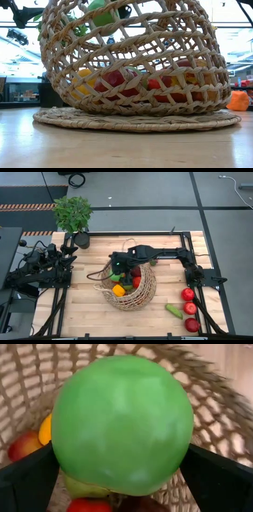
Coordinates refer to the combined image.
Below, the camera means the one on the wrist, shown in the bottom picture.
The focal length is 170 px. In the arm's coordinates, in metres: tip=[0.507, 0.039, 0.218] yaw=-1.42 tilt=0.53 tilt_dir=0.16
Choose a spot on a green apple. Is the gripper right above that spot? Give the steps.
Green apple: at (121, 424)
Spot straight below the gripper: (120, 445)
Gap right in the image: about -0.003 m
Gap up in the image: about 0.009 m
Image right, in the arm's axes = (cos(yaw), sin(yaw)) = (cos(-1.42), sin(-1.42)) = (0.150, -0.989)
Image up, in the arm's axes = (-sin(yaw), cos(yaw)) = (0.989, 0.150)
Move = gap right * image right + gap up * image up = -0.003 * (0.150, -0.989) + 0.009 * (0.989, 0.150) = (0.008, 0.004) m
Goal = tip + move = (0.507, 0.039) + (0.008, 0.004) = (0.515, 0.043) m
Distance to move = sqrt(0.008^2 + 0.004^2) = 0.009 m
Lined up (within 0.02 m)? 0.009 < 0.02, so yes
